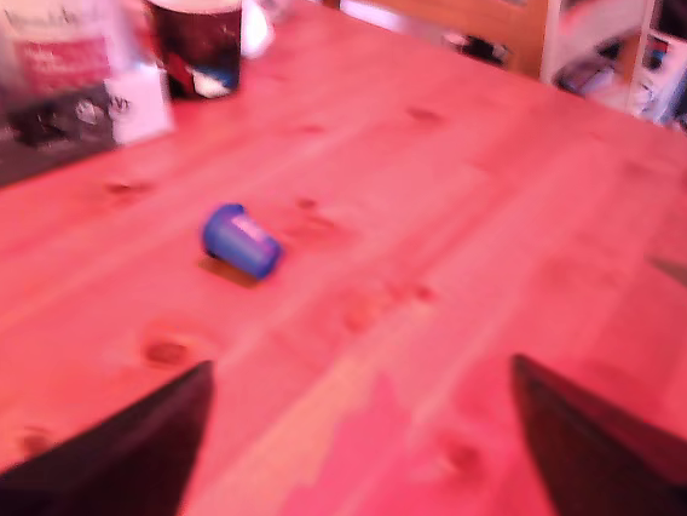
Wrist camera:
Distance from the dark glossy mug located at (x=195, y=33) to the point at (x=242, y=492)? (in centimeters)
35.9 centimeters
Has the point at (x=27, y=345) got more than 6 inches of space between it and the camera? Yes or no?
yes
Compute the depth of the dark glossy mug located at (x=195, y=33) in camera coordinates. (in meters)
0.441 meters
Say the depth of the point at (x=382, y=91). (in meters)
0.532 meters
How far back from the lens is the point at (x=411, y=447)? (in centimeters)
25.1 centimeters
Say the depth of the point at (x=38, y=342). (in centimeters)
27.7 centimeters
